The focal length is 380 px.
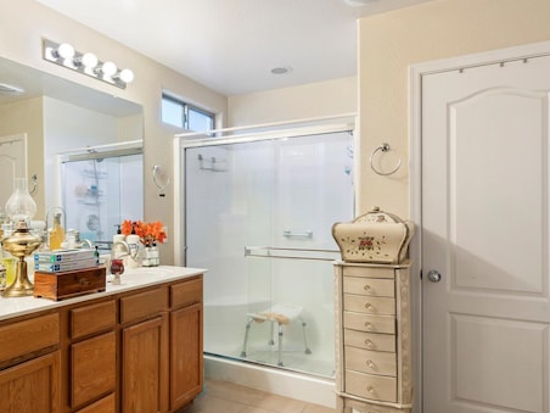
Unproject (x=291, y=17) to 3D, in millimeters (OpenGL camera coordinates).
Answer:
(89, 1132, -2344)

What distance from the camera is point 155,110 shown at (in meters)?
2.87

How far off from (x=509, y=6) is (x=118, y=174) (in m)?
2.44

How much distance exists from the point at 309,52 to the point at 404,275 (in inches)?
70.4

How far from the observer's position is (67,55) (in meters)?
2.12

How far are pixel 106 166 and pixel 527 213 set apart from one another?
2439 mm

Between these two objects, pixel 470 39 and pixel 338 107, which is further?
pixel 338 107

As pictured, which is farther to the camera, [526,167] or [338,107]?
[338,107]

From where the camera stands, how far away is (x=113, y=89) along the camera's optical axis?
2.51 m

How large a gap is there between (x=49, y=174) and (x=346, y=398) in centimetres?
202

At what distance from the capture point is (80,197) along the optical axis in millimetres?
2279

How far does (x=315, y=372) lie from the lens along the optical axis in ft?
8.87

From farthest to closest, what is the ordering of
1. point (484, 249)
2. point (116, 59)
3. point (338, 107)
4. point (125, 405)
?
point (338, 107)
point (116, 59)
point (484, 249)
point (125, 405)

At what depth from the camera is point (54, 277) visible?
5.08 ft

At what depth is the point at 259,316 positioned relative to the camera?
3217 millimetres

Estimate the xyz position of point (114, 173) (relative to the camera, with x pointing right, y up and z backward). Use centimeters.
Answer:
(-110, 23, -254)

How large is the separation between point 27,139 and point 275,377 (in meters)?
2.17

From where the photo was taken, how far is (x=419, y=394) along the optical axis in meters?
2.22

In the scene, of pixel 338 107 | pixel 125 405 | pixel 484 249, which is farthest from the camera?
pixel 338 107

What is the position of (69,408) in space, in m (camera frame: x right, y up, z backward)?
(-0.87, -0.86, -1.54)

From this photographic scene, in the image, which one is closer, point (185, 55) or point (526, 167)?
point (526, 167)

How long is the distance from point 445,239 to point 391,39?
1175 millimetres

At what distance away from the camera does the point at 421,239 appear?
7.36ft
